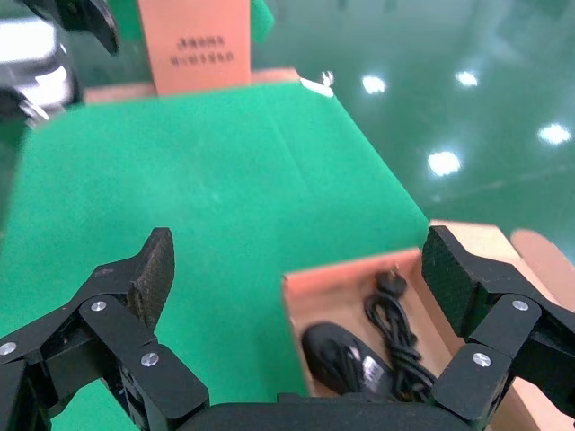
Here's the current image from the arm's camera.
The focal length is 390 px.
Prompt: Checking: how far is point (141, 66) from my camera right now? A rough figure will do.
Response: About 2030 millimeters.

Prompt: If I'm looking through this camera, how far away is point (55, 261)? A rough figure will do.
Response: 483 millimeters, roughly.

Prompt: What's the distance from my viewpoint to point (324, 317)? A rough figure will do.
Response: It's 463 millimeters away.

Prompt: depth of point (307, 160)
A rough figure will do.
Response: Maybe 660 millimeters.

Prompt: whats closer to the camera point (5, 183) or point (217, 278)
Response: Point (217, 278) is in front.

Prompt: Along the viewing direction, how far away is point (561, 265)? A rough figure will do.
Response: Looks like 544 millimeters.

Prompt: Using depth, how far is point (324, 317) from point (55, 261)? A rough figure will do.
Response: roughly 344 millimeters

